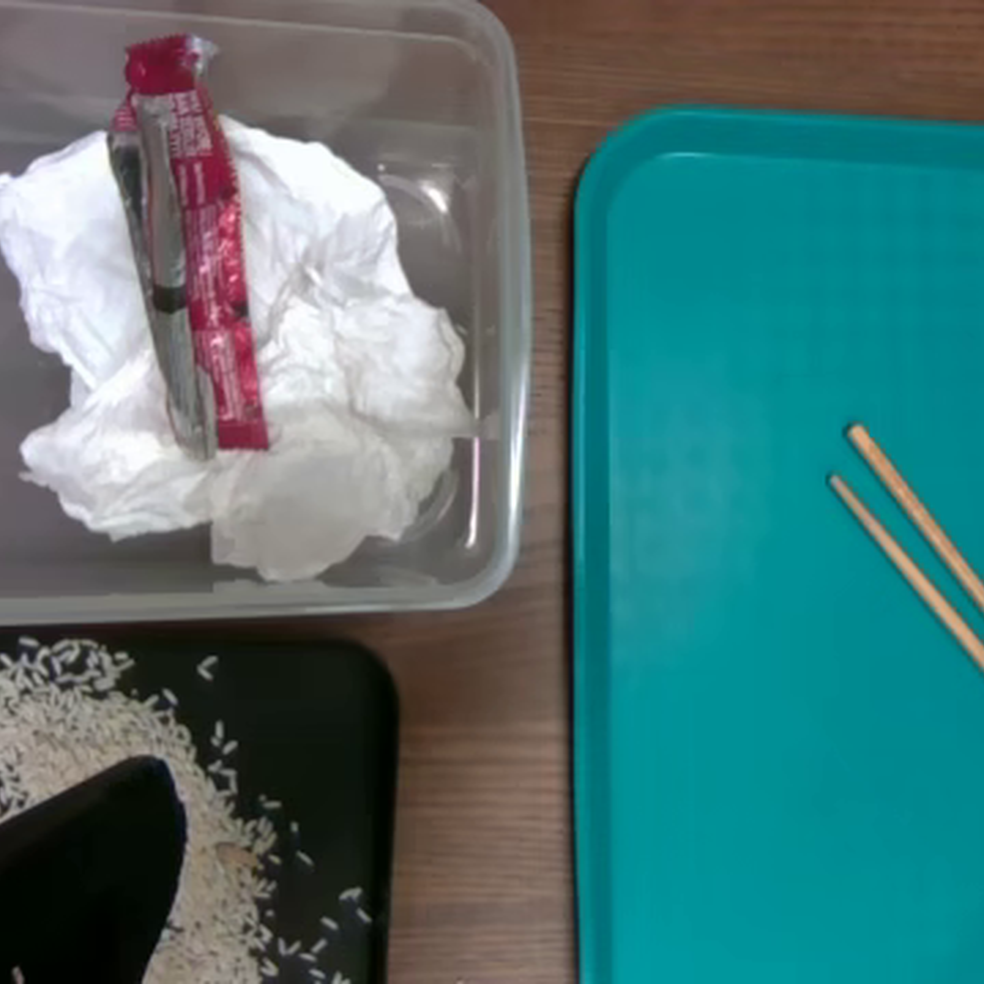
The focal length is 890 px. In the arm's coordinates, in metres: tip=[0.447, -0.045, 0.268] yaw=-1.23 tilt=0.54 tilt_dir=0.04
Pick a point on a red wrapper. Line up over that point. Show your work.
Red wrapper: at (165, 64)
Going straight down, the gripper lands at: (490, 612)
Error right in the picture ≈ -0.100 m
Error up in the picture ≈ 0.164 m
Picture right, in the arm's axes = (cos(yaw), sin(yaw)) = (cos(-1.23), sin(-1.23)) = (0.334, -0.942)
Picture up, in the arm's axes = (-sin(yaw), cos(yaw)) = (0.942, 0.334)
Move = error right × picture right + error up × picture up = -0.100 × (0.334, -0.942) + 0.164 × (0.942, 0.334) = (0.121, 0.149) m
New position = tip + move = (0.447, -0.045) + (0.121, 0.149) = (0.568, 0.104) m
Length of the move = √(0.121² + 0.149²) = 0.192 m
Lined up to begin with (within 0.02 m)? 0.192 ≥ 0.02, so no
